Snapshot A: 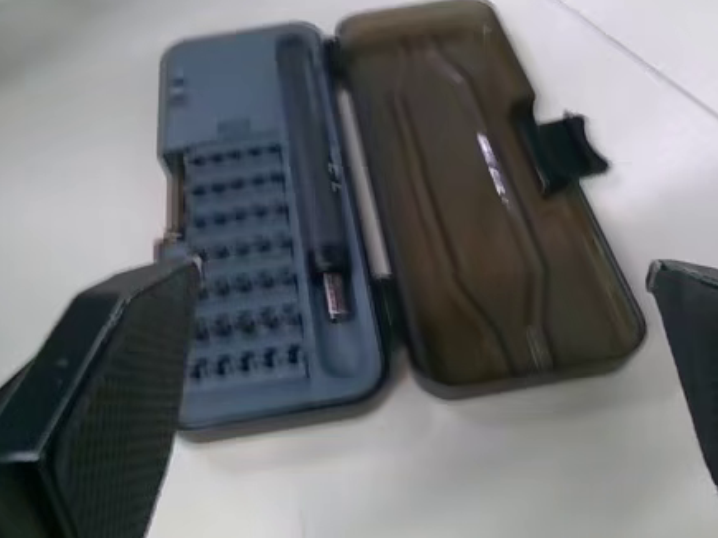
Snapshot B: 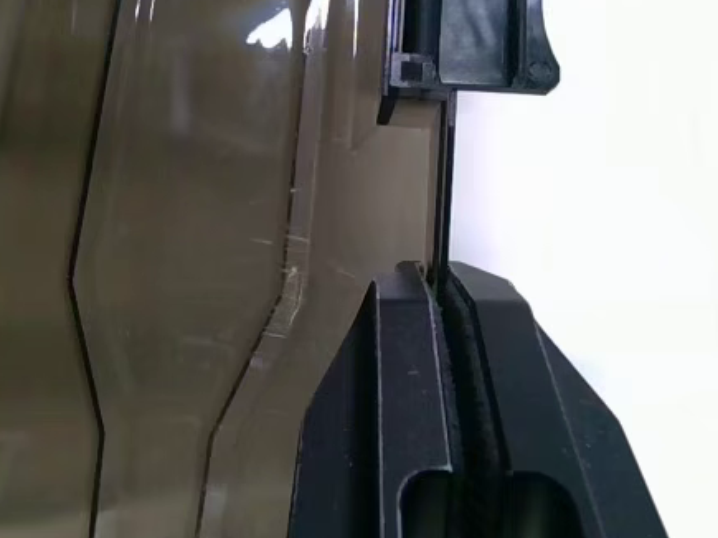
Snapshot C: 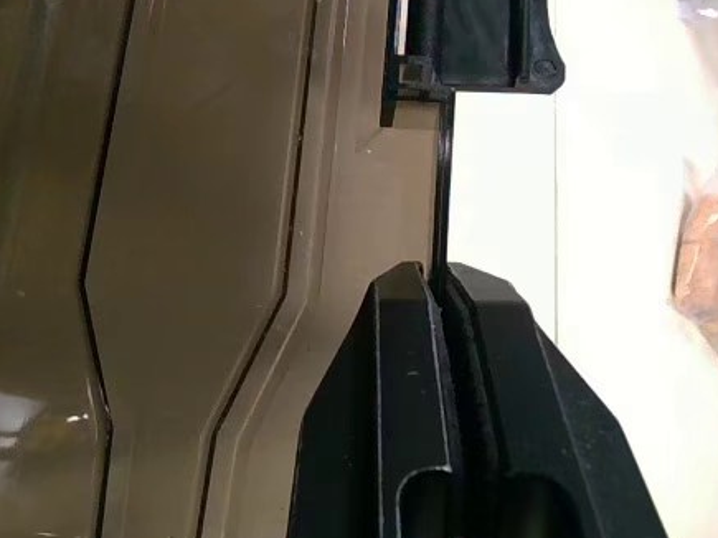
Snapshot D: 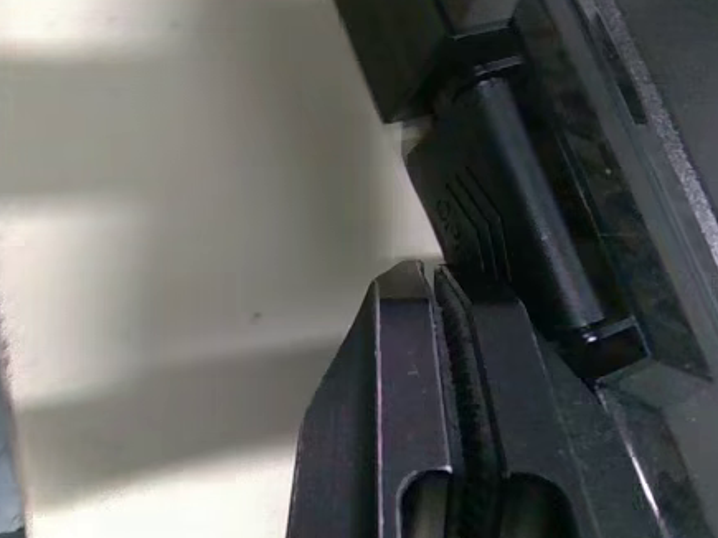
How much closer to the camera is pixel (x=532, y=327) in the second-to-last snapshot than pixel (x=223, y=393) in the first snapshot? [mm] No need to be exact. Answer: 143
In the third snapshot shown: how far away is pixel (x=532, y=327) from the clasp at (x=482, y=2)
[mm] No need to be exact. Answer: 61
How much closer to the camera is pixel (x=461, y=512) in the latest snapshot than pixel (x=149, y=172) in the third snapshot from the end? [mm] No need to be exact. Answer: 55
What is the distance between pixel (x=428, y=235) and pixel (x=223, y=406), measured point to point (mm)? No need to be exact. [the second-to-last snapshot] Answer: 48
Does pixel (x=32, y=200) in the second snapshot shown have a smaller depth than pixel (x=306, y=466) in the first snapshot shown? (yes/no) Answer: yes
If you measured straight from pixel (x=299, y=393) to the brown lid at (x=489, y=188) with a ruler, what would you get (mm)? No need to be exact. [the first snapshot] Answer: 122
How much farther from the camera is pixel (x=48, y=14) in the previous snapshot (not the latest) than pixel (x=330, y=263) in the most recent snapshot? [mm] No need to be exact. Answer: 24
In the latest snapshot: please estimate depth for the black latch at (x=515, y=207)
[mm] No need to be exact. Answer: 84
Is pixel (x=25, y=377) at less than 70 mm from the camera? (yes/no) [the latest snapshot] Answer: no
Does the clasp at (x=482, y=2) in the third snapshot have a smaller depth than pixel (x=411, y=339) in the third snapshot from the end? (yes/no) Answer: no
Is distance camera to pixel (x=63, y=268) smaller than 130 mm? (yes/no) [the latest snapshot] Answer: yes
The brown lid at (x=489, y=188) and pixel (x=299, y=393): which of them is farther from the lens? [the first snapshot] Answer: brown lid at (x=489, y=188)
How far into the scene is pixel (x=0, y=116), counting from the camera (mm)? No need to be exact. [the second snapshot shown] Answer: 119
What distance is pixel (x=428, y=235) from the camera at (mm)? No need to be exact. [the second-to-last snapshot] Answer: 119
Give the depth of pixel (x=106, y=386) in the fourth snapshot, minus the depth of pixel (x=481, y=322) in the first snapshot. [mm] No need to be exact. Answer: -142
